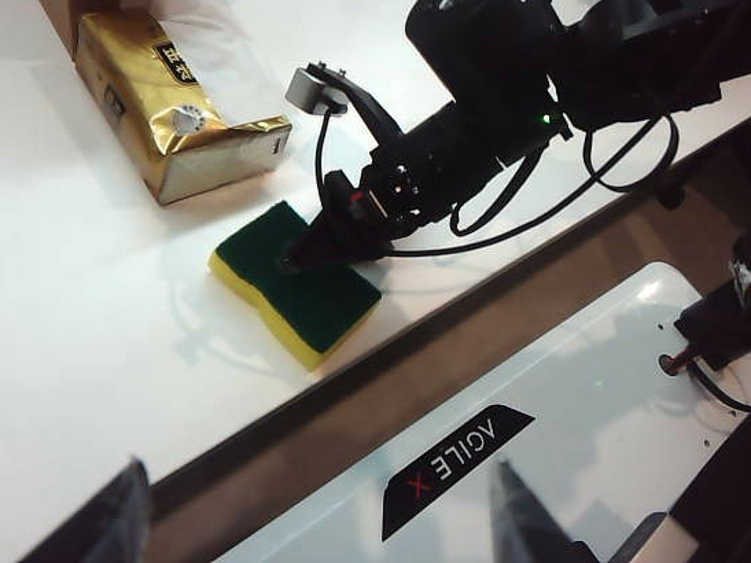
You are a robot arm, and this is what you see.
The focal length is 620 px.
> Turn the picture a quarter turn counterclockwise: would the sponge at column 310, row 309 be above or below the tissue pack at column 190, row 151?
Above.
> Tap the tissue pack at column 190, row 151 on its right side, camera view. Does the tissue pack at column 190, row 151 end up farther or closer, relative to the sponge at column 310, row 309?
Farther.
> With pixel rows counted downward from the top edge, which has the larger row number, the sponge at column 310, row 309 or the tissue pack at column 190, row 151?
The sponge.
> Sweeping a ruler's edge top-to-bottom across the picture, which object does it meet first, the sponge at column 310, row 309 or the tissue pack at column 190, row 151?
The tissue pack.
